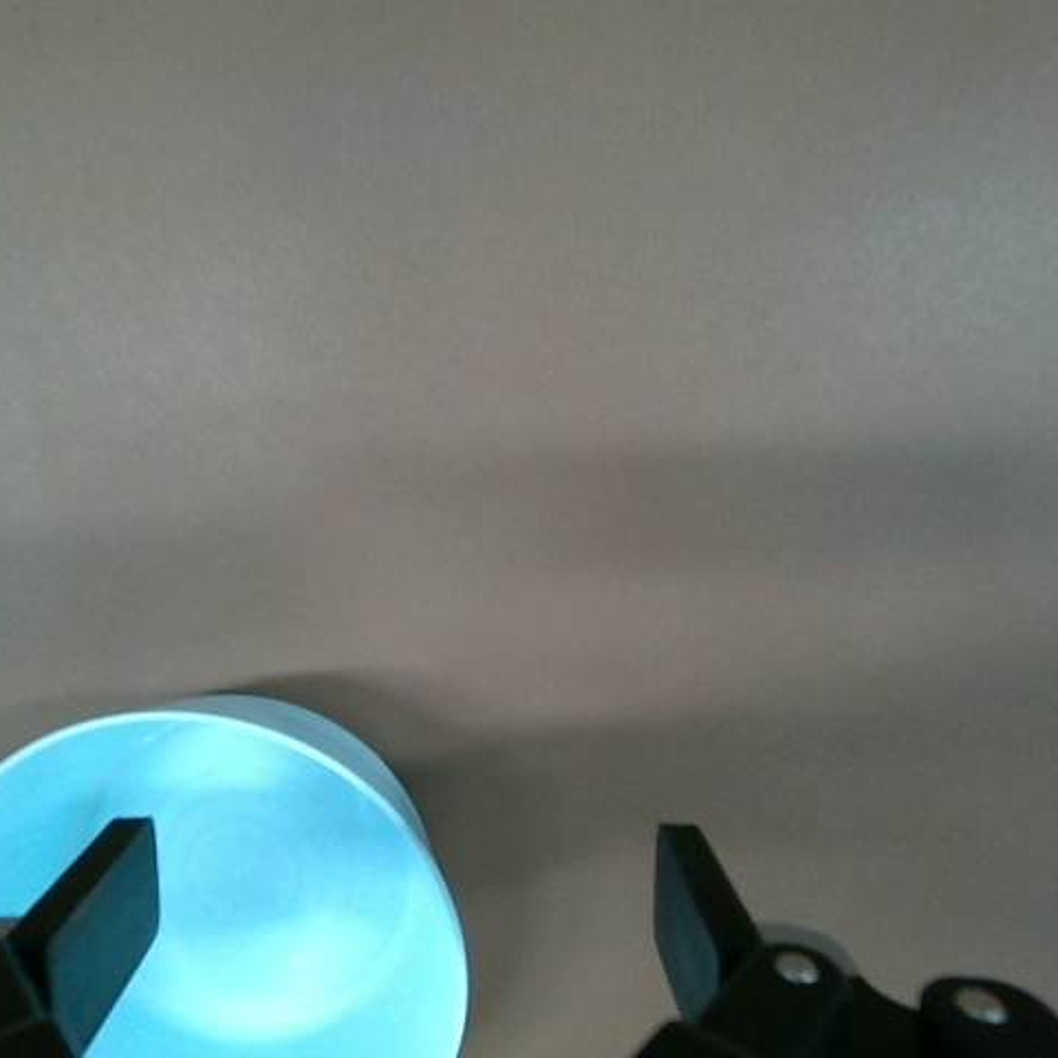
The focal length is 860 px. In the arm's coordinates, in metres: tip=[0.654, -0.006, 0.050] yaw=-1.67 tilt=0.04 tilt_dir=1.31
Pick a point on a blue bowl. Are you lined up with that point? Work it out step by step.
Blue bowl: pixel (311, 942)
Going straight down, the gripper lands at: (420, 813)
Gap right in the image ≈ -0.033 m
Gap up in the image ≈ -0.052 m
Image right, in the arm's axes = (cos(yaw), sin(yaw)) = (cos(-1.67), sin(-1.67)) = (-0.099, -0.995)
Image up, in the arm's axes = (-sin(yaw), cos(yaw)) = (0.995, -0.099)
Move = gap right × image right + gap up × image up = -0.033 × (-0.099, -0.995) + (-0.052) × (0.995, -0.099) = (-0.048, 0.038) m
Goal = tip + move = (0.654, -0.006) + (-0.048, 0.038) = (0.606, 0.032) m
Distance to move = √((-0.048)² + 0.038²) = 0.061 m
Lined up (within 0.02 m)? 0.061 ≥ 0.02, so no
